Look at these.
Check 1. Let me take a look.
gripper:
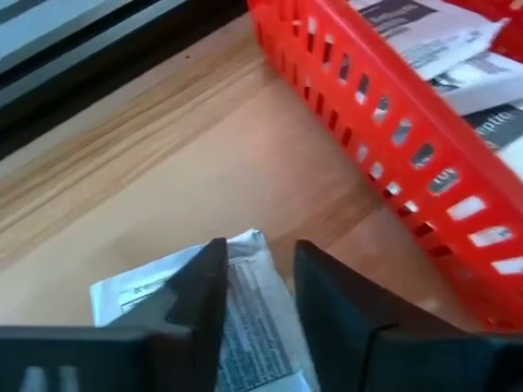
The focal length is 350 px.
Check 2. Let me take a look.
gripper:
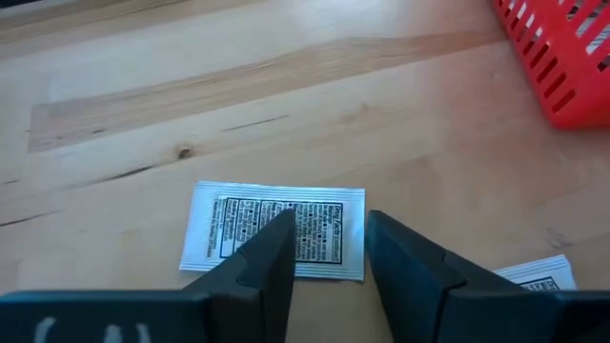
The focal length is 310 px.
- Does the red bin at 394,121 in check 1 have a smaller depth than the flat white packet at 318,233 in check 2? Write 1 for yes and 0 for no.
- 1
